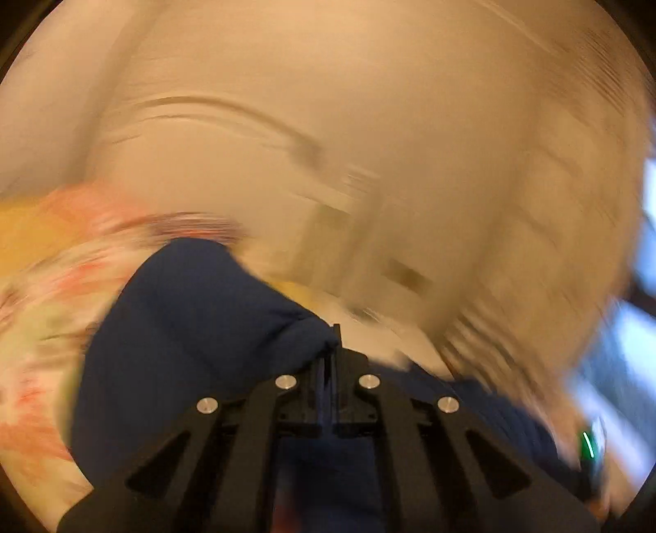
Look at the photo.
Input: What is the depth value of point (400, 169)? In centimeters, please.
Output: Point (400, 169) sits about 101.2 cm away.
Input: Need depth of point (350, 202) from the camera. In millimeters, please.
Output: I'd estimate 1018 mm.
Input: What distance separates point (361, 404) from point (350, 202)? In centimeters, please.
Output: Just about 100.3 cm.
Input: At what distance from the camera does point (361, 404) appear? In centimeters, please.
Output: Approximately 7.1 cm.
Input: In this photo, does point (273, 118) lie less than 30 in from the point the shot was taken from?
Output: No
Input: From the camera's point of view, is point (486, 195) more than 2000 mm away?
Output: No
